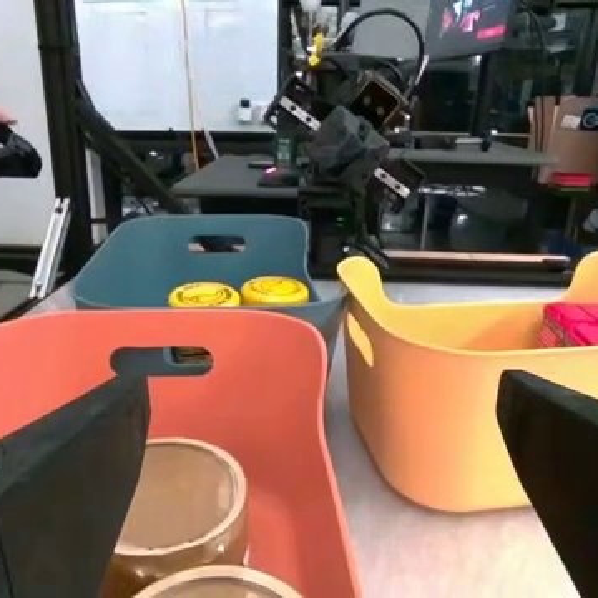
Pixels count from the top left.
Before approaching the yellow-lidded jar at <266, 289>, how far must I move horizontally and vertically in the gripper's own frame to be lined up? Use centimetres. left by 1.8 centimetres; down by 7.4 centimetres
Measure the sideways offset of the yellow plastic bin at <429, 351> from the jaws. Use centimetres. right by 6.7 centimetres
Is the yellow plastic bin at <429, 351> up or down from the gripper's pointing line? down
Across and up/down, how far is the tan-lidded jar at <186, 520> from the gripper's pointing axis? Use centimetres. left by 4.0 centimetres; down by 7.6 centimetres
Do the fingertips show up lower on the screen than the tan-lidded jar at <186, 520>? no
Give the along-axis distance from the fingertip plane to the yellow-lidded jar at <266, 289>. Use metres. 0.271 metres
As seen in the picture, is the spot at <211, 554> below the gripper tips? yes
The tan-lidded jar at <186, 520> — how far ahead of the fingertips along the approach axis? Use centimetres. 4.7 centimetres
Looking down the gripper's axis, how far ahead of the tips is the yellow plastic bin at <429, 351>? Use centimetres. 15.3 centimetres
